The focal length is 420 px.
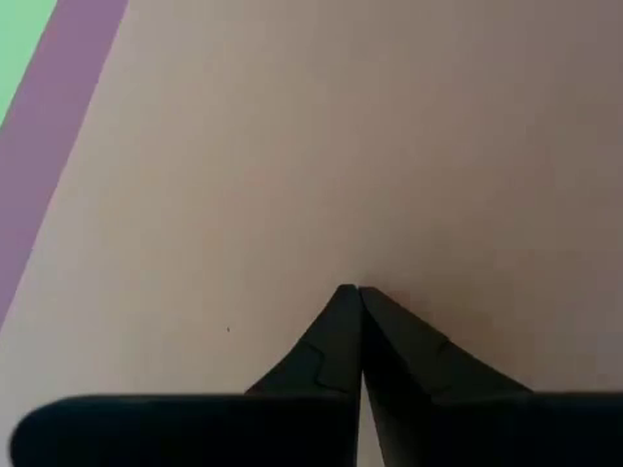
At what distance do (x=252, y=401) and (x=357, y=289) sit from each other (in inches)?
2.66

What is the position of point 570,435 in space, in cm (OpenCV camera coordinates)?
(2.1, 1.7, 3.4)

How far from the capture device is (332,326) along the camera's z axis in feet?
0.257

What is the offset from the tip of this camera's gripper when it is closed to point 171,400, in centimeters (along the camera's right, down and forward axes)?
(-2.5, -0.5, -7.5)

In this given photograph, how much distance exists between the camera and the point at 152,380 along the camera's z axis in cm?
12.1

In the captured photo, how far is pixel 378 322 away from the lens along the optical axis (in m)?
0.082

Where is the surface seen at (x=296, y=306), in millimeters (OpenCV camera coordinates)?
(-4, 19, 109)

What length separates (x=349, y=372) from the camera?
0.205 feet

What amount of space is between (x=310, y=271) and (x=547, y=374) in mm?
65

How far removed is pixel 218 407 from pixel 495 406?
26mm

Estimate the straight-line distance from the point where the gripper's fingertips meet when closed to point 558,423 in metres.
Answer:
0.076

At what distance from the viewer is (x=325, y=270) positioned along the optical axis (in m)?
0.107

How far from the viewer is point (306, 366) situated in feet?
0.208

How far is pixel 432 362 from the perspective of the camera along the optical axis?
65 millimetres

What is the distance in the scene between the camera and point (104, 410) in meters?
0.034

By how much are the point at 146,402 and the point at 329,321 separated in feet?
0.164

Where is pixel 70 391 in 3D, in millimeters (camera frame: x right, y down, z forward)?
(-73, 48, 130)

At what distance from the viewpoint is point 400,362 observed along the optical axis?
0.225ft
